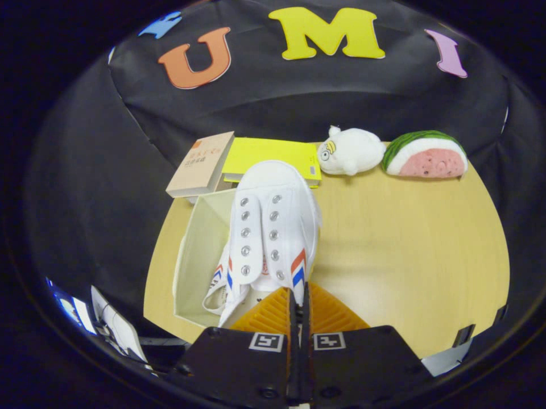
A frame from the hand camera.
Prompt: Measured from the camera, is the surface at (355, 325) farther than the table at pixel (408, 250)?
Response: no

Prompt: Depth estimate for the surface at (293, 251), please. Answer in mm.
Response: 135

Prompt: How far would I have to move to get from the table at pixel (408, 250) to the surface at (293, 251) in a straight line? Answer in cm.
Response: 28.9

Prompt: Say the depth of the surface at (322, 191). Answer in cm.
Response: 42.7

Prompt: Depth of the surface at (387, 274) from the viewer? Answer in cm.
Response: 25.8

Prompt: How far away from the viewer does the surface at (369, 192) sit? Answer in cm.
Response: 39.0

